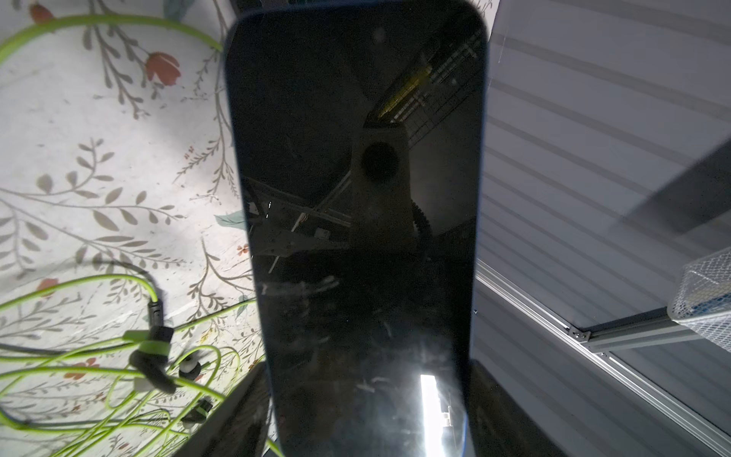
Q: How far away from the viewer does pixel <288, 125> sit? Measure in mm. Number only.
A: 68
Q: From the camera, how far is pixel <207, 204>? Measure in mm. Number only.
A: 149
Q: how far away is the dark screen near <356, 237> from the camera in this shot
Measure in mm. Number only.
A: 74
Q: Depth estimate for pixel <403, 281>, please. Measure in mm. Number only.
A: 76
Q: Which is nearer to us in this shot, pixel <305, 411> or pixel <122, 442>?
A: pixel <305, 411>
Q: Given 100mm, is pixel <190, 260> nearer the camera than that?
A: no
